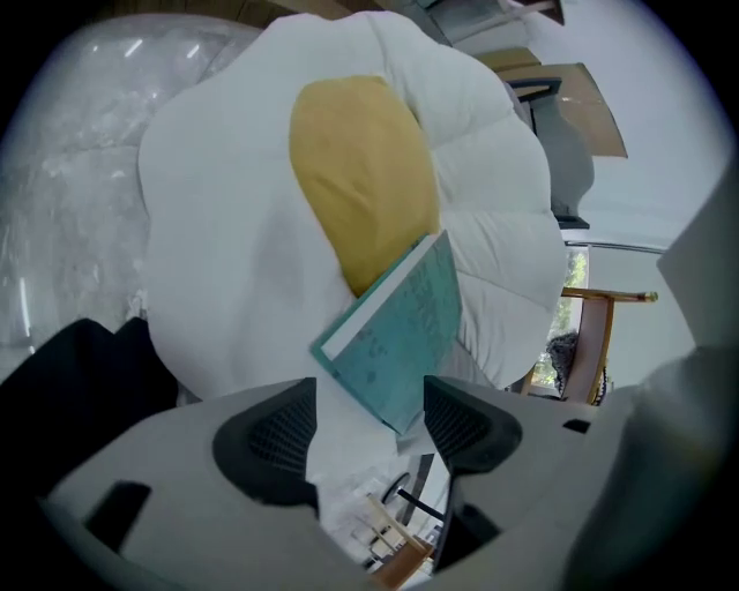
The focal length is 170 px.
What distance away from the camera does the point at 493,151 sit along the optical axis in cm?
27.3

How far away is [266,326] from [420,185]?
28.9cm

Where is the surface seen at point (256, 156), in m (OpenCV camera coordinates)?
(-0.098, -0.123, 0.114)

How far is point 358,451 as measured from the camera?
0.637ft

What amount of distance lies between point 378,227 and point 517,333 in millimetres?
387

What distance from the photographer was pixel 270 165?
0.12 m

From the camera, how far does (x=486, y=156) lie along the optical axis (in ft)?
0.93

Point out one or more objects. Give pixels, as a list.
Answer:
- book [404,335]

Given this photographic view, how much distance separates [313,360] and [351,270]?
10.2cm

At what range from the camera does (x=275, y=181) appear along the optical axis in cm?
12.9

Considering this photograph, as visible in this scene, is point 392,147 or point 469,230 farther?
point 469,230

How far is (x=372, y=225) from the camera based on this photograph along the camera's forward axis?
18.9 centimetres

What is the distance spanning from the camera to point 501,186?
300mm

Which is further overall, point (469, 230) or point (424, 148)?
point (469, 230)

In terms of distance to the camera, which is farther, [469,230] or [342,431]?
[469,230]

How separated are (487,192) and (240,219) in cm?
46.0

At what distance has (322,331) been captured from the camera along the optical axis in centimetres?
16.6

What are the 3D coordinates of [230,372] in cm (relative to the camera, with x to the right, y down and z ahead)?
(-10.5, 5.8, 10.6)
